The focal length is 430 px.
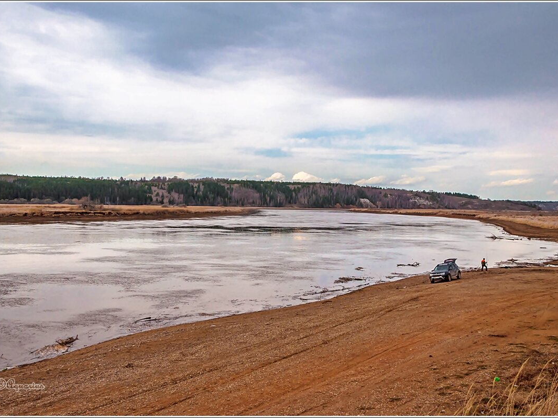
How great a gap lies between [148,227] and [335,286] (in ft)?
164

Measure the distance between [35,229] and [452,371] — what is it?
199 feet

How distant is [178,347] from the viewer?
12.9 m

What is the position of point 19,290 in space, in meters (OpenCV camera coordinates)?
(-12.84, 4.05, 20.93)

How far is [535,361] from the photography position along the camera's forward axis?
35.3 feet

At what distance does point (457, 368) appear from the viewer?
10.4m

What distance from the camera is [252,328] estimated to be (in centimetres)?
1492

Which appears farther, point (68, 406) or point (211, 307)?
point (211, 307)

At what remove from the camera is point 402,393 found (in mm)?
9187

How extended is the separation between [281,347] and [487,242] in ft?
157

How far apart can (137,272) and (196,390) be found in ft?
62.4

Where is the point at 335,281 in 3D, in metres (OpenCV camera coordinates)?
(3.37, 4.33, 25.86)

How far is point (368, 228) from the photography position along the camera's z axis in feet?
261

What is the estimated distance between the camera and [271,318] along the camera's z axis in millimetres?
16528

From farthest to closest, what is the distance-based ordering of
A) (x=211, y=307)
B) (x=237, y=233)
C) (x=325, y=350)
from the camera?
(x=237, y=233) → (x=211, y=307) → (x=325, y=350)

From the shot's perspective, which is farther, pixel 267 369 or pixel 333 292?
pixel 333 292

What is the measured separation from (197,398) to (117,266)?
22.3m

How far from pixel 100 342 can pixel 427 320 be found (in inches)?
432

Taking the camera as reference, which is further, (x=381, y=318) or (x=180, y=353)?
(x=381, y=318)

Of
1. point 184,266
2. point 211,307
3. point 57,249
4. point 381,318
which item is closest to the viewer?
point 381,318

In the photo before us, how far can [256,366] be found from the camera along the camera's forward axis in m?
11.0

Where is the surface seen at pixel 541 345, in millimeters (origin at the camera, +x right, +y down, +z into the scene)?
(7089, 3687, 11857)

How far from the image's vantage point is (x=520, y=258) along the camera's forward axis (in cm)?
3701
